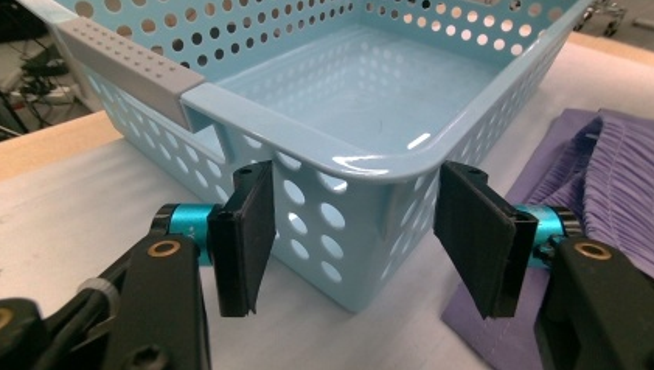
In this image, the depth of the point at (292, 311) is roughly 13.4 centimeters.
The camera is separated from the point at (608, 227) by 12.1 centimeters.
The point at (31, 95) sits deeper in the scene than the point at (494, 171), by 126.1 centimeters.
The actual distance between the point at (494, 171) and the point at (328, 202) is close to 15.3 centimeters.
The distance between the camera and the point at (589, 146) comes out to 17.8 centimeters.
